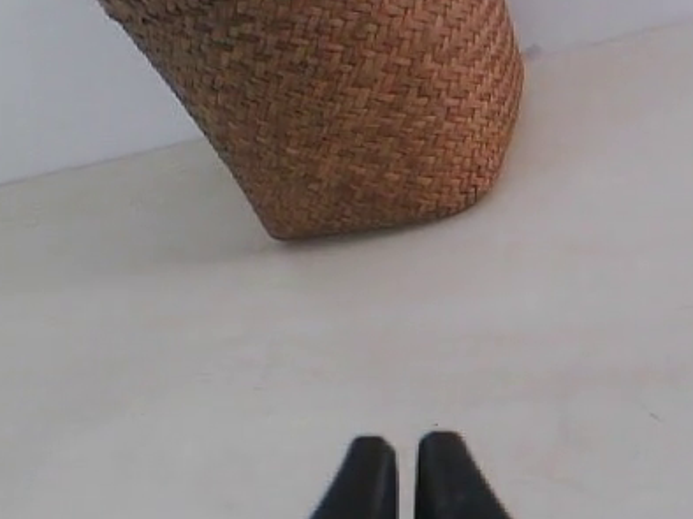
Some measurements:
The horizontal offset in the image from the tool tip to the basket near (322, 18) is 3.8 cm left.
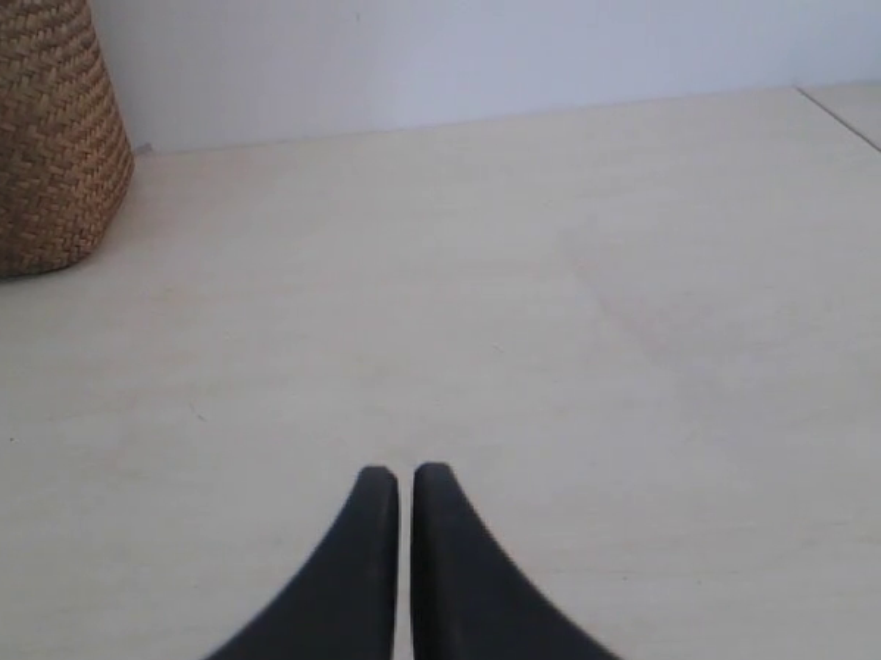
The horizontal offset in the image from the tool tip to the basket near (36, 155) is 23.3 cm left.
